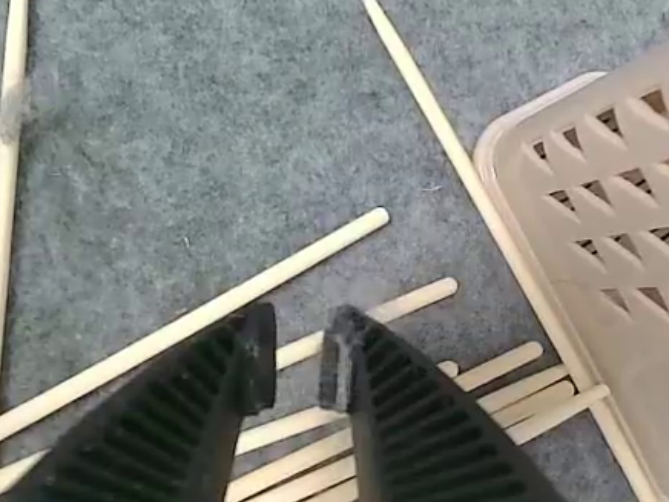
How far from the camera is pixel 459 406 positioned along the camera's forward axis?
0.106 meters

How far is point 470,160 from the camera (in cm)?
22.6

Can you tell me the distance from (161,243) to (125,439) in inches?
4.26

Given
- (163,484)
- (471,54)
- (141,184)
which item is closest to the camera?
(163,484)

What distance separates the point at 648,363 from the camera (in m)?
0.196

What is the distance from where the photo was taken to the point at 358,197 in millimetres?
215

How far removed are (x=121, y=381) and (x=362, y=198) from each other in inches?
3.46

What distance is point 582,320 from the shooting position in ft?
0.704

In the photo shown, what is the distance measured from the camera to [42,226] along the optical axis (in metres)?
0.190

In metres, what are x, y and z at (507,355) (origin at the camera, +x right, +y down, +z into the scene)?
(0.054, 0.033, 0.221)

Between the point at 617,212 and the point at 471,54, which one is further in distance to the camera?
the point at 471,54

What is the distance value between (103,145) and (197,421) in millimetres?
117

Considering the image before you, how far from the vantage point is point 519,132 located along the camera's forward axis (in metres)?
0.208

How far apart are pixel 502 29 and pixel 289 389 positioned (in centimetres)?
13.9

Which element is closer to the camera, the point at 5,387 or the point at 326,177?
the point at 5,387

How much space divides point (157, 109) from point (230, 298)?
0.059 metres

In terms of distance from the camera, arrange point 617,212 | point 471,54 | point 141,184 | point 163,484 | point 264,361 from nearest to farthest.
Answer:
point 163,484
point 264,361
point 617,212
point 141,184
point 471,54

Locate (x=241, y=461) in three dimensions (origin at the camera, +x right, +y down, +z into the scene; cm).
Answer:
(-2.6, 5.9, 19.8)

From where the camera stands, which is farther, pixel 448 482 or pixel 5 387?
pixel 5 387

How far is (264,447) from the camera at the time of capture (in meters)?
0.200

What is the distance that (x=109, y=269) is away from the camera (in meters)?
0.193

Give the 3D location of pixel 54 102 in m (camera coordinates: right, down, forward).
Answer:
(-0.079, -0.042, 0.193)

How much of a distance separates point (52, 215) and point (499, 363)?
140 mm
